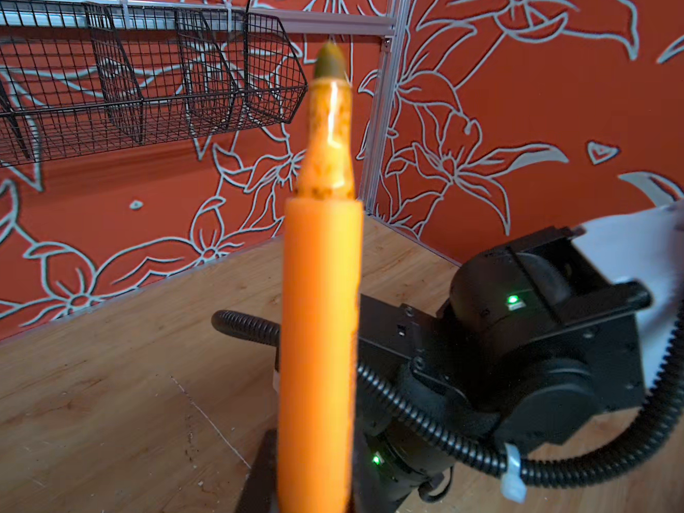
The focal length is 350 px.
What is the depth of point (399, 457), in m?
0.21
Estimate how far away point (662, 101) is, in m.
0.50
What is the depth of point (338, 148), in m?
0.06
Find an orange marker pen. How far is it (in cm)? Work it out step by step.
Position in the image: (320, 326)
Endpoints: (282, 307), (359, 310)
Apparent size = sqrt((359 - 282)^2 + (310 - 307)^2) = 77 px
Actual size: about 1.4 cm
Distance from the camera = focal length * actual size / apparent size = 350 * 1.4 / 77 = 6.4 cm
